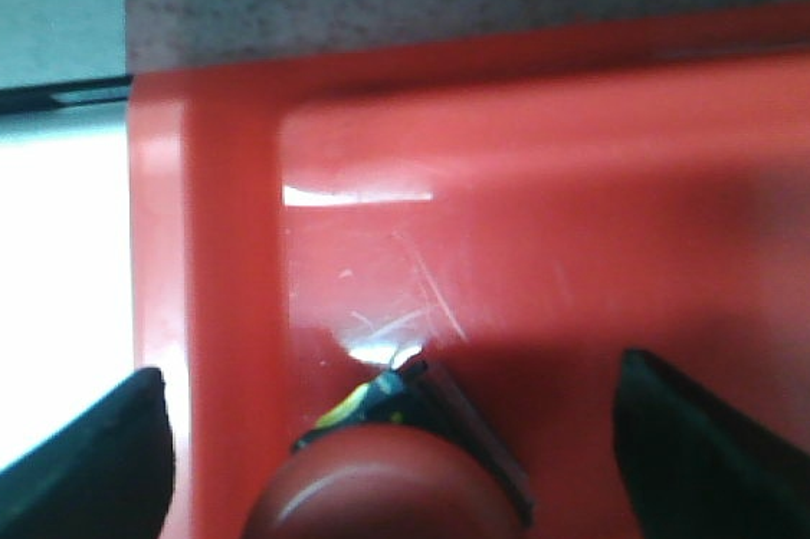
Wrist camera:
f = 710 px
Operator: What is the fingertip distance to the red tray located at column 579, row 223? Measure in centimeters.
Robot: 6
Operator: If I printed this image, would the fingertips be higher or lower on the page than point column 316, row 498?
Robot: higher
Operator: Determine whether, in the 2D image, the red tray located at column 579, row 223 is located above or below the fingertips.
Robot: above
